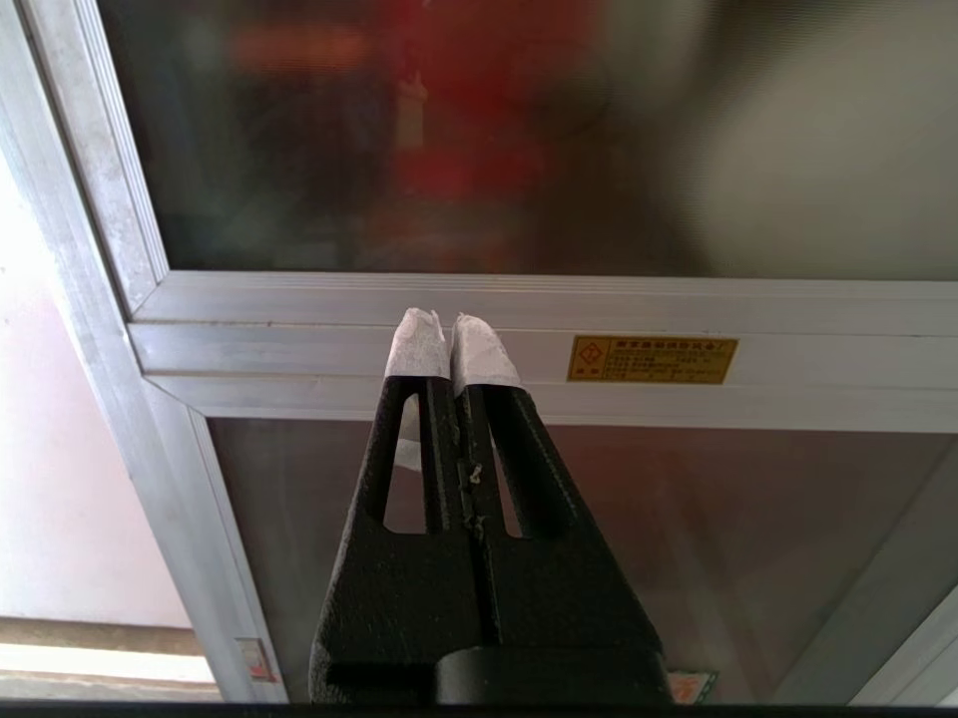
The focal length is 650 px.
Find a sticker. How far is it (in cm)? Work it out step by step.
Position in the image: (644, 360)
Edge pixels: (571, 358), (731, 361)
Size in the image = sqrt((731 - 571)^2 + (361 - 358)^2) = 160 px
Actual size ≈ 9.0 cm
Distance from the camera = focal length * actual size / size in the image = 650 * 9.0 / 160 = 36.6 cm
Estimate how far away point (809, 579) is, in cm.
48.7
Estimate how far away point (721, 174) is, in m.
0.315
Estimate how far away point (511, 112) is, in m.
0.302
